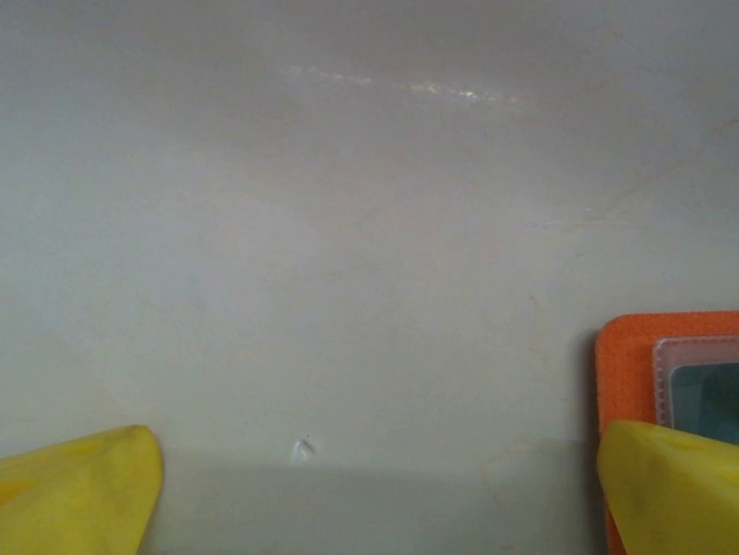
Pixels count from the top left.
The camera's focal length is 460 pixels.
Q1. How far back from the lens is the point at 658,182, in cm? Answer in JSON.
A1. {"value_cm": 10.7}

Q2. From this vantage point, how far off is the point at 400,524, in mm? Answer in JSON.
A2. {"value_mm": 98}

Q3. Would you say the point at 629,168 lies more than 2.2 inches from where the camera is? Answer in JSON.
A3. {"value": true}

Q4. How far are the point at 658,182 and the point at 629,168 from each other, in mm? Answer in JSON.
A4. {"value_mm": 8}

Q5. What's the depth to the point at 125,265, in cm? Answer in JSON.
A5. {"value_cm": 9.6}

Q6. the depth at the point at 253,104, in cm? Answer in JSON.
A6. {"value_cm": 10.0}

